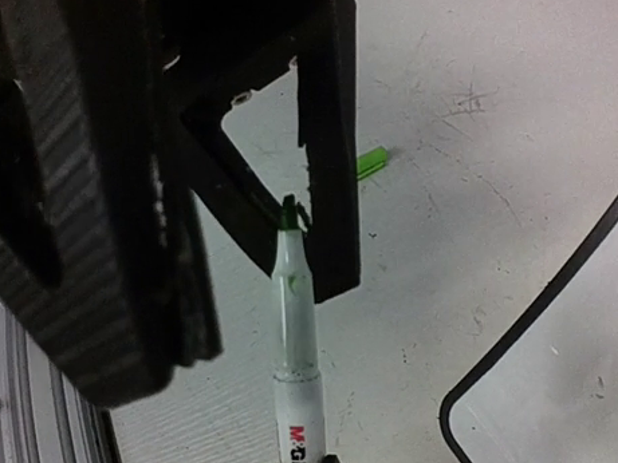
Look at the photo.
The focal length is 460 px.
Range to the surface at (372, 208) in inches?
=> 12.5
Compare the depth of the surface at (266, 319) and the table at (447, 110); which is closer to the camera?
=> surface at (266, 319)
Please compare the marker at (296, 363) and the surface at (523, 38) and say which is nearer to the camera.
=> marker at (296, 363)
Distance, the table at (447, 110) to the marker at (296, 363) in inches?
=> 12.7
Let me check the distance from the surface at (464, 313) to the surface at (346, 83). Answer in inches.
=> 7.9
Who's farther from the camera here, the surface at (420, 240) or the surface at (548, 24)?
=> surface at (548, 24)
